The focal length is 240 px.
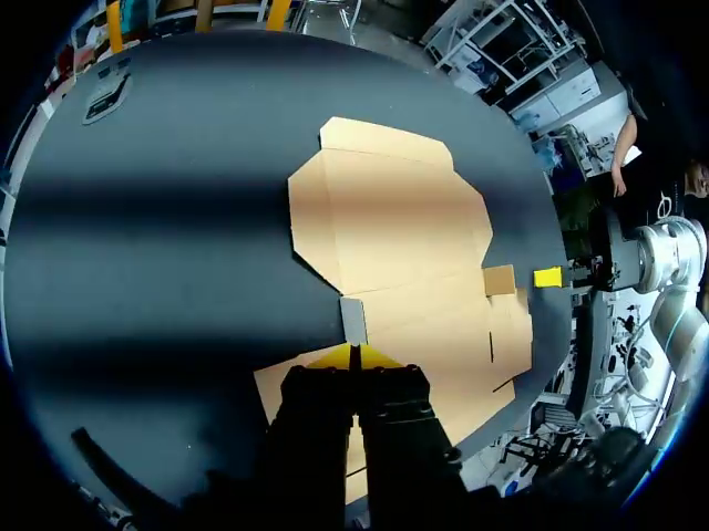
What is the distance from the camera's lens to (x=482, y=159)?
0.336m

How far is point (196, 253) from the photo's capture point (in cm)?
14.7

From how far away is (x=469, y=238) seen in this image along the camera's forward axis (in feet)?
0.876

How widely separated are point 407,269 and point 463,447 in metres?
0.264

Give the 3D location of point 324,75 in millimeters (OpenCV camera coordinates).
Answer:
(-42, -240, 233)

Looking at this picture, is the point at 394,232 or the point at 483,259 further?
the point at 483,259

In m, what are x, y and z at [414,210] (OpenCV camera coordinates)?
(0.061, -0.051, 0.236)

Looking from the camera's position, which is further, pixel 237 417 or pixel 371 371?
pixel 237 417

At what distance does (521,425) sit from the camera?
1.071 m

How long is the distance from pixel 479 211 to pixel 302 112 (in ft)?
0.835

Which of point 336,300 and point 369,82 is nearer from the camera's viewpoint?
point 336,300

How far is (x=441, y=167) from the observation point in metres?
0.273

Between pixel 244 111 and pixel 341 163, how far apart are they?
4.66 inches

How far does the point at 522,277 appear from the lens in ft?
1.045

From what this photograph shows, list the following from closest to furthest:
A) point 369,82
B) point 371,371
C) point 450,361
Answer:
point 371,371 → point 450,361 → point 369,82

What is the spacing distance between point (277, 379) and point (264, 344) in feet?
0.100

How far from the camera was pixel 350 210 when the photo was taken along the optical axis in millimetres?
204

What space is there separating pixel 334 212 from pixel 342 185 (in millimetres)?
30

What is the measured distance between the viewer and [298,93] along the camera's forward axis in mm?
211

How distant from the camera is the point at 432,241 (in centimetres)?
23.9

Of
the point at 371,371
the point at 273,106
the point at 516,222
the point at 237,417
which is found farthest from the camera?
the point at 516,222

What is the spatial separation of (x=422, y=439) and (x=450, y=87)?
556 millimetres

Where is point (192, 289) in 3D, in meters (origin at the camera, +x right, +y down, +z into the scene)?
(-0.121, 0.022, 0.141)
